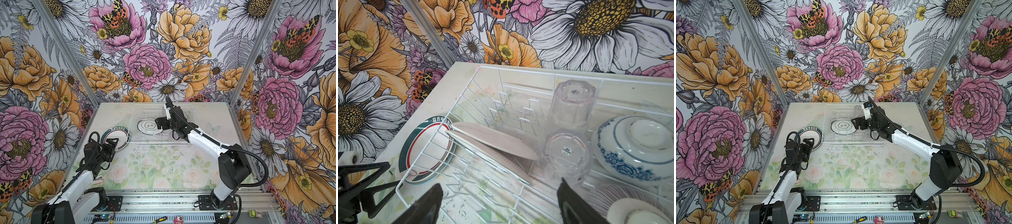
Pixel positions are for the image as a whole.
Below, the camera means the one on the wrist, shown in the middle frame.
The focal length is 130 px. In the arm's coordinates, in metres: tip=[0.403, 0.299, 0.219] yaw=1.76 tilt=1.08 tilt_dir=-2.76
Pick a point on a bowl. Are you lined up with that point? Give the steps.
Bowl: at (638, 151)
Going straight down, the gripper lands at: (531, 201)
Error right in the picture: about 0.170 m
Error up in the picture: about 0.054 m
Picture right, in the arm's axes = (cos(yaw), sin(yaw)) = (cos(1.76), sin(1.76)) = (-0.188, 0.982)
Picture up, in the arm's axes = (-sin(yaw), cos(yaw)) = (-0.982, -0.188)
Move = error right * picture right + error up * picture up = 0.170 * (-0.188, 0.982) + 0.054 * (-0.982, -0.188) = (-0.085, 0.157) m
New position = tip + move = (0.403, 0.299) + (-0.085, 0.157) = (0.318, 0.456) m
Distance to move = sqrt((-0.085)^2 + 0.157^2) = 0.179 m
Lined up (within 0.02 m)? 0.179 >= 0.02, so no
